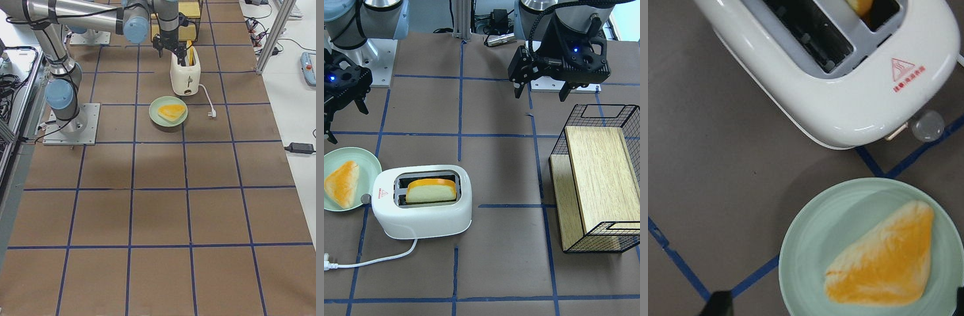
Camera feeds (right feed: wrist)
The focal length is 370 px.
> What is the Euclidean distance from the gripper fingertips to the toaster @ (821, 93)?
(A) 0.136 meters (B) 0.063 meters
A
